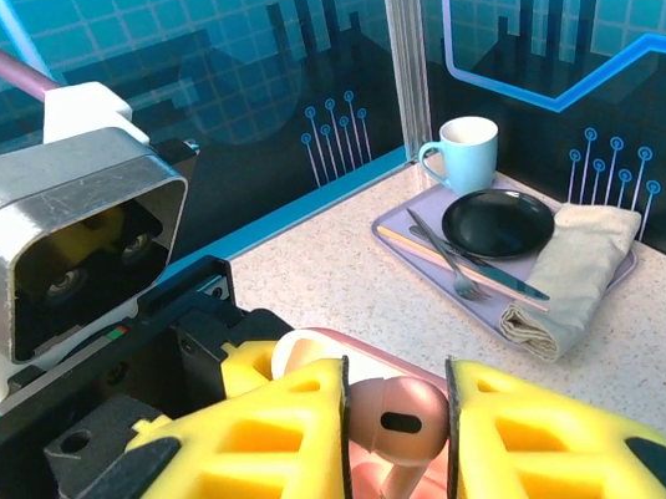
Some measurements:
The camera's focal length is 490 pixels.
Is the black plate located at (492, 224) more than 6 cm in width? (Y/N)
Y.
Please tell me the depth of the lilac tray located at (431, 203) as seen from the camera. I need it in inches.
29.2 in.
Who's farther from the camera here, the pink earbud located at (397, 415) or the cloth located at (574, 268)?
The cloth.
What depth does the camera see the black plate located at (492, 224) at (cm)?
67.0 cm.
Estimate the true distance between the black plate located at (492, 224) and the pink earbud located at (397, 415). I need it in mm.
597 mm.
